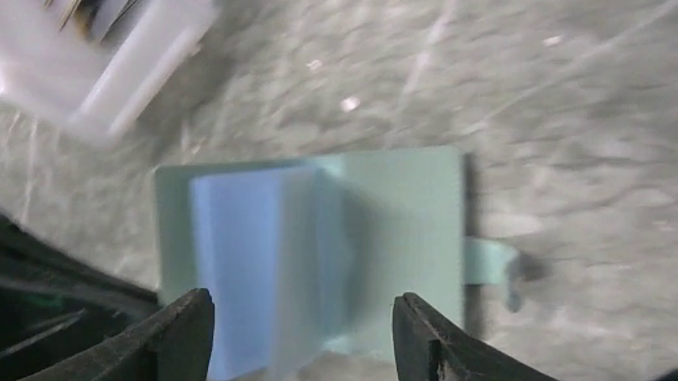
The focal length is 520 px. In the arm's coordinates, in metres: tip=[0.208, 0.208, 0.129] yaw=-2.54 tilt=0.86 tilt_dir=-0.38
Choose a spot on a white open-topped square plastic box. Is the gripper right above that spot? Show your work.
White open-topped square plastic box: pixel (75, 84)
Spot straight below the gripper: (451, 232)
Error right in the image ~ -0.228 m
Error up in the image ~ 0.076 m
Image right, in the arm's axes = (cos(yaw), sin(yaw)) = (cos(-2.54), sin(-2.54)) = (-0.824, -0.566)
Image up, in the arm's axes = (-sin(yaw), cos(yaw)) = (0.566, -0.824)
Move = error right * image right + error up * image up = -0.228 * (-0.824, -0.566) + 0.076 * (0.566, -0.824) = (0.231, 0.066) m
Target = tip + move = (0.208, 0.208) + (0.231, 0.066) = (0.439, 0.274) m
Length of the move = sqrt(0.231**2 + 0.066**2) = 0.240 m
Lined up (within 0.02 m)? 0.240 >= 0.02, so no
